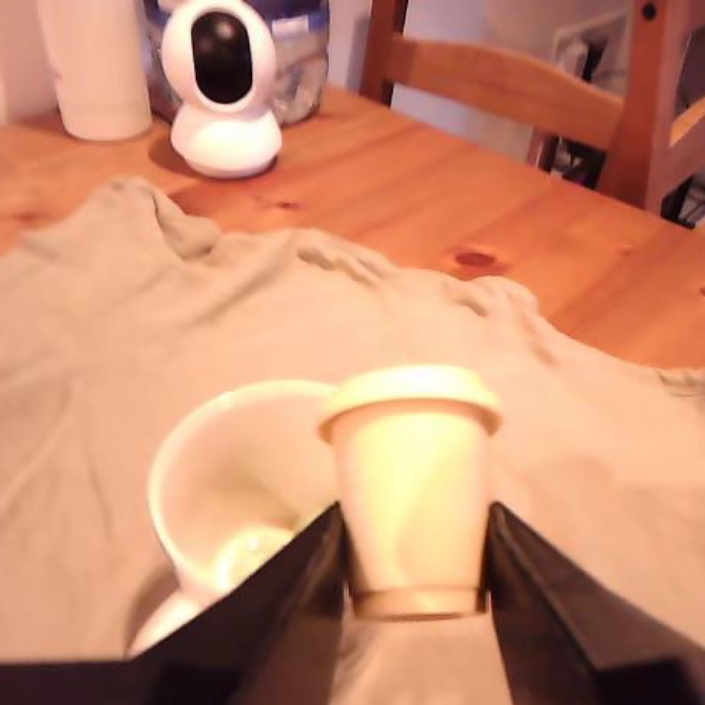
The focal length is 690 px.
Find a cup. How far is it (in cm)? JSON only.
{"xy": [406, 428], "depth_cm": 11.7}
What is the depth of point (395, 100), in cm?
78.8
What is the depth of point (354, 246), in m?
0.42
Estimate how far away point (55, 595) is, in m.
0.26
